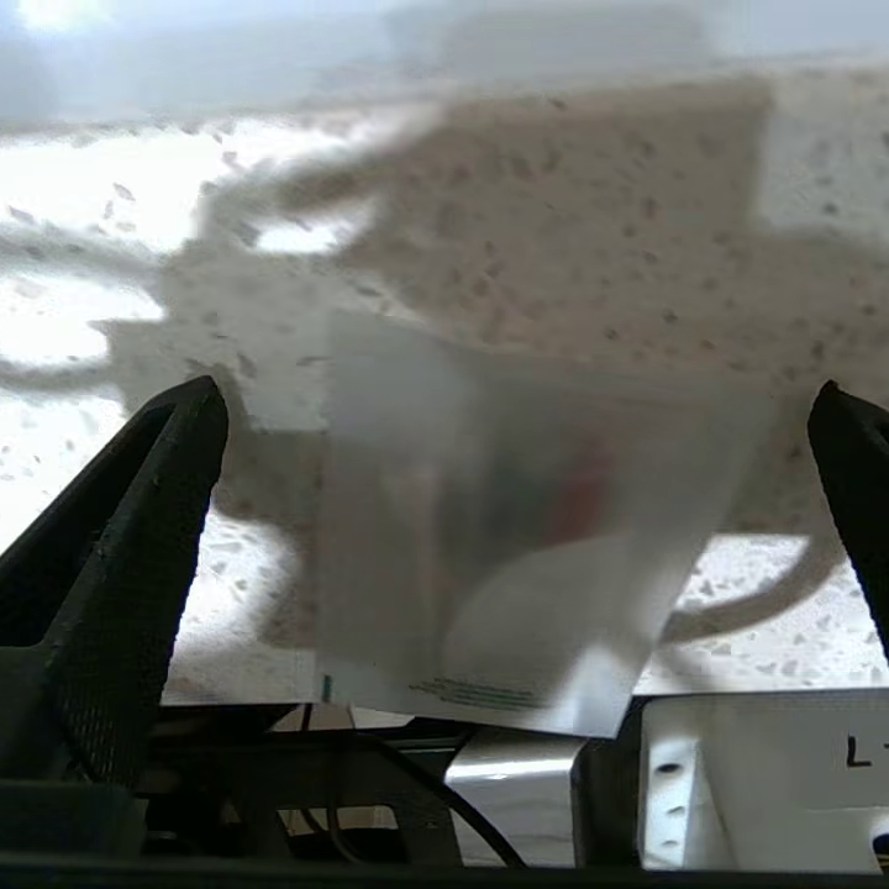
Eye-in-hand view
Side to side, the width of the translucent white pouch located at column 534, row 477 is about 6.7 cm.
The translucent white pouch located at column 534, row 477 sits 13.3 cm from the camera.
